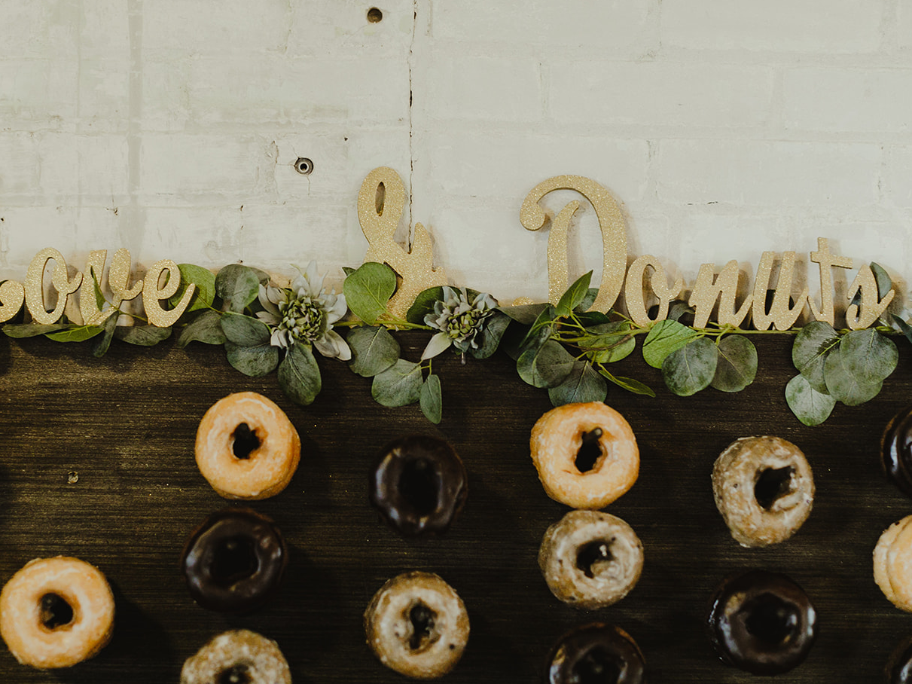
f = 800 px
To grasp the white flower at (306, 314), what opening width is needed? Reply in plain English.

Close to 3.2 in.

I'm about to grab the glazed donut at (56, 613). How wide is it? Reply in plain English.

I'd estimate 3.3 in.

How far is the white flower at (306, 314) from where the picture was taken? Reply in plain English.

About 23.2 in from the camera.

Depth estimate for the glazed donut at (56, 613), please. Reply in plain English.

The glazed donut at (56, 613) sits about 22.9 in away.

